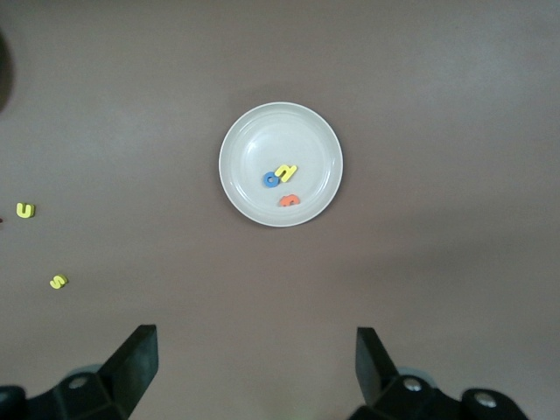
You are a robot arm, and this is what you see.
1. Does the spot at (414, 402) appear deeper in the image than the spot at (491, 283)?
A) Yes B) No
B)
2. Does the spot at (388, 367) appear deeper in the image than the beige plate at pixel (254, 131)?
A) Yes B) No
B)
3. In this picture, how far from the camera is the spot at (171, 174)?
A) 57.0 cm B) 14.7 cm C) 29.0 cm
A)
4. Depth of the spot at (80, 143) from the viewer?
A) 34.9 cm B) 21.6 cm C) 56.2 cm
C)
